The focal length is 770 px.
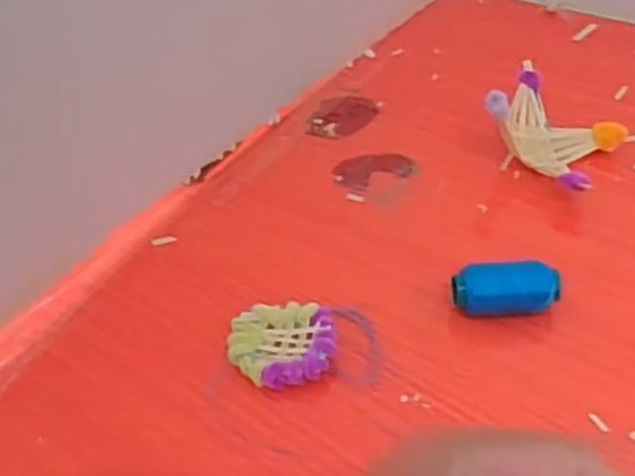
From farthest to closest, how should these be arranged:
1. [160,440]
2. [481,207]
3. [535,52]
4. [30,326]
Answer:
[535,52] → [481,207] → [30,326] → [160,440]

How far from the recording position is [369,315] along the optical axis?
0.430 meters

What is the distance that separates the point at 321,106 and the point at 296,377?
265 millimetres

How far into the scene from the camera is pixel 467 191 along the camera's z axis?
0.504m

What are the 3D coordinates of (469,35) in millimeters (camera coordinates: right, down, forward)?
(127, -171, 653)

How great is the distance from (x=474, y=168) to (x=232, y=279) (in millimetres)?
183

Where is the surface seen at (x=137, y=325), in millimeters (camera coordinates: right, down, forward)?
(-104, 51, 437)

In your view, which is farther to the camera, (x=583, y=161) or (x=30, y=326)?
(x=583, y=161)

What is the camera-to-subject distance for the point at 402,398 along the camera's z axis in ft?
1.274

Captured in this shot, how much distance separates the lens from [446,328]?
0.422 metres

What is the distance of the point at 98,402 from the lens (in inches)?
15.70

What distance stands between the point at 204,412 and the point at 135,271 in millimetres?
115

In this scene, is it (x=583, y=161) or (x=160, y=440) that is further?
(x=583, y=161)

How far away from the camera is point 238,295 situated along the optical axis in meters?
0.451

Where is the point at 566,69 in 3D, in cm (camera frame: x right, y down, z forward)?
(19.3, -13.1, 60.5)

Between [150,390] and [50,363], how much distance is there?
0.208 ft

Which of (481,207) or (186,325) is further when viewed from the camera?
(481,207)

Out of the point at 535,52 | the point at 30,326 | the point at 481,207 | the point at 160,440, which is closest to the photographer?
the point at 160,440

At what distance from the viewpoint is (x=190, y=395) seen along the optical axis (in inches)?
15.86

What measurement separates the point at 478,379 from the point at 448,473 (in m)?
0.190

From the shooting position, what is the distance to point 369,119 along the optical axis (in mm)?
572

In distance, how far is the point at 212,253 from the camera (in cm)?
47.5

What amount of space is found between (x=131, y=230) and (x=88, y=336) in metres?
0.083
